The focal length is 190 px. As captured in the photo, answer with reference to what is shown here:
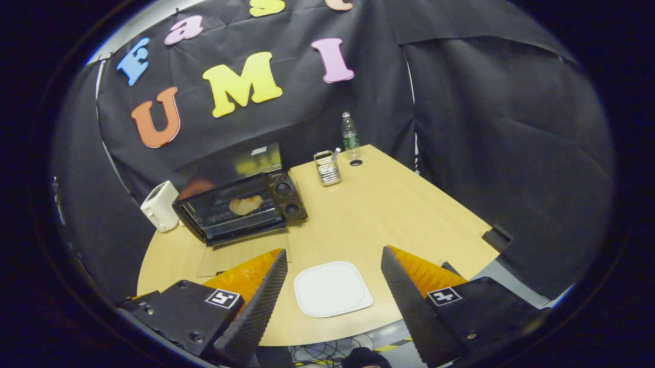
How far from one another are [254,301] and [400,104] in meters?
1.19

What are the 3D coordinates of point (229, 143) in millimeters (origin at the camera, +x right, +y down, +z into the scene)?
(-475, -216, 810)

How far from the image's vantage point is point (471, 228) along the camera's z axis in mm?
328

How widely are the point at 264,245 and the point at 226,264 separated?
5.01 inches

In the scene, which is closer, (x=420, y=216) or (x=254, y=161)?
(x=420, y=216)

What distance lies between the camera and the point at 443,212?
40.1 centimetres

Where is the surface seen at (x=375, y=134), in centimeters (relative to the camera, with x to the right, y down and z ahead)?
(26.9, -31.6, 101.1)

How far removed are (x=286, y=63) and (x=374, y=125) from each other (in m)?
0.61

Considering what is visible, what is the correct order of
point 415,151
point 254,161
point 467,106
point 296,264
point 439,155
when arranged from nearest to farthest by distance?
point 296,264 < point 254,161 < point 467,106 < point 439,155 < point 415,151

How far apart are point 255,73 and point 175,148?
0.58 metres

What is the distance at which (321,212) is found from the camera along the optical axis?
52.5cm

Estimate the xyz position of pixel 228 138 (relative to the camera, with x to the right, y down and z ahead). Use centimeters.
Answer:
(-47.9, -24.4, 79.9)

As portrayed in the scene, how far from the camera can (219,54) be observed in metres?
0.60

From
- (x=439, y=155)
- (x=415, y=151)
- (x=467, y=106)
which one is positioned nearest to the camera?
(x=467, y=106)

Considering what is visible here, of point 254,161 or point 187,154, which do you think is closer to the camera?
point 254,161

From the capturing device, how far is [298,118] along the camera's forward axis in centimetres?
85.7

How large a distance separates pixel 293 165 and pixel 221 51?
80.9cm

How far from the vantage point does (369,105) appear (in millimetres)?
932

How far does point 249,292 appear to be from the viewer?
0.08m

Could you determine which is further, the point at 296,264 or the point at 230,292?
the point at 296,264

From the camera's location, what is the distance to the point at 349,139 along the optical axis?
75.5 centimetres

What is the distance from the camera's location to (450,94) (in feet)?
2.41

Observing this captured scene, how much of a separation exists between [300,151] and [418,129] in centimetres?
77.0
